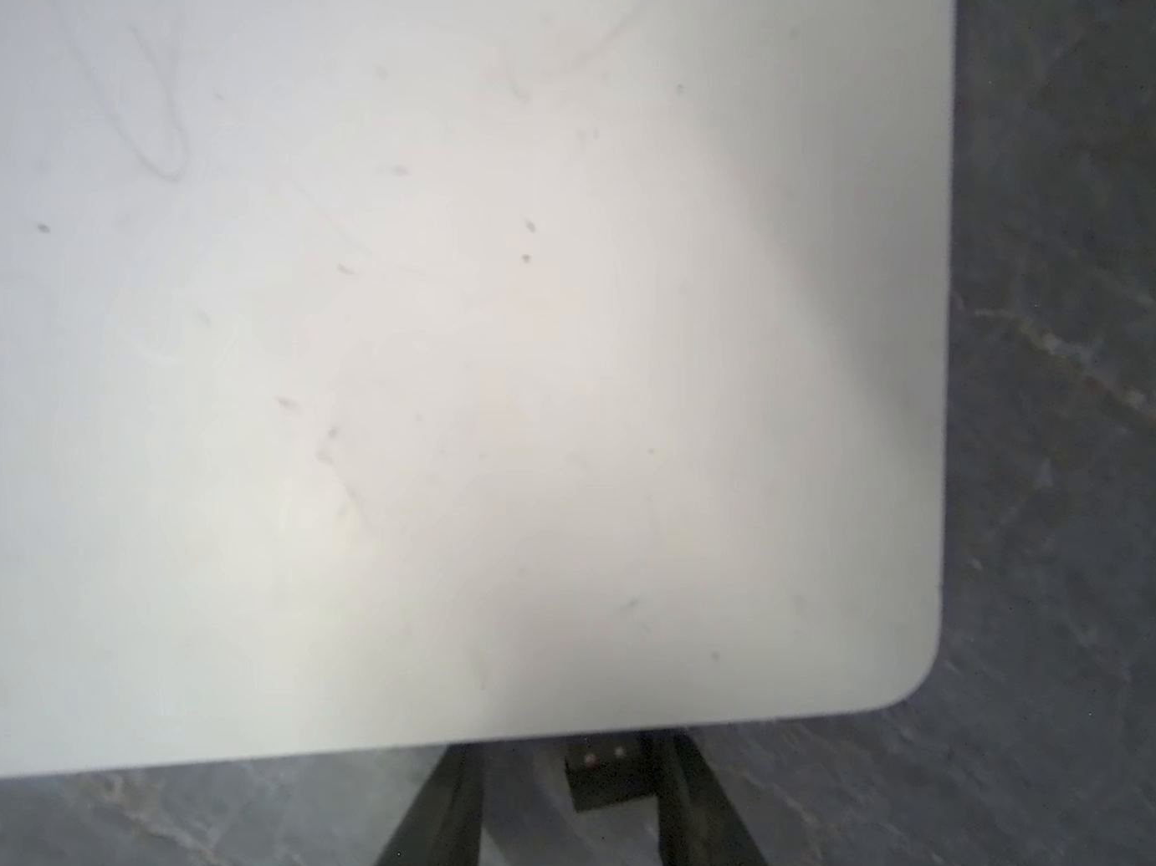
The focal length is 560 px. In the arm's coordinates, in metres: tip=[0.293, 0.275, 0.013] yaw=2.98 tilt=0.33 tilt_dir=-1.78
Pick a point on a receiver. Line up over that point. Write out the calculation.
Receiver: pixel (604, 778)
Where the gripper would land: (567, 774)
Gap right in the picture: about 0.007 m
Gap up in the picture: about 0.001 m
Picture right, in the arm's axes = (cos(yaw), sin(yaw)) = (cos(2.98), sin(2.98)) = (-0.987, 0.161)
Picture up, in the arm's axes = (-sin(yaw), cos(yaw)) = (-0.161, -0.987)
Move = gap right * picture right + gap up * picture up = 0.007 * (-0.987, 0.161) + 0.001 * (-0.161, -0.987) = (-0.007, 0.000) m
Target = tip + move = (0.293, 0.275) + (-0.007, 0.000) = (0.286, 0.275) m
Distance to move = sqrt((-0.007)^2 + 0.000^2) = 0.007 m
Lined up before moving (within 0.02 m)? 0.007 < 0.02, so yes
